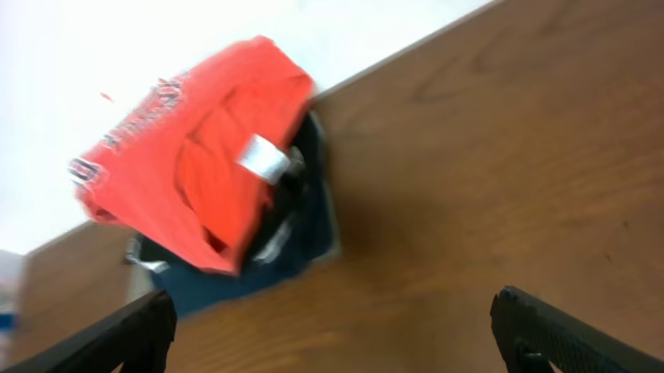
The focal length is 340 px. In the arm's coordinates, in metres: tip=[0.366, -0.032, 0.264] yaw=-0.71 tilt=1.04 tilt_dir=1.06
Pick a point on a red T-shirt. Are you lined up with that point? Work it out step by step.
Red T-shirt: at (162, 179)
Going straight down, the gripper lands at: (423, 368)
Error right in the image: about -0.200 m
Error up in the image: about 0.145 m
Image right, in the arm's axes = (cos(yaw), sin(yaw)) = (cos(-0.71), sin(-0.71)) = (0.758, -0.652)
Image up, in the arm's axes = (-sin(yaw), cos(yaw)) = (0.652, 0.758)
Move = error right * image right + error up * image up = -0.200 * (0.758, -0.652) + 0.145 * (0.652, 0.758) = (-0.057, 0.240) m
Goal = tip + move = (0.366, -0.032) + (-0.057, 0.240) = (0.309, 0.208) m
Length of the move = sqrt((-0.057)^2 + 0.240^2) = 0.247 m
Lined up (within 0.02 m)? 0.247 >= 0.02, so no
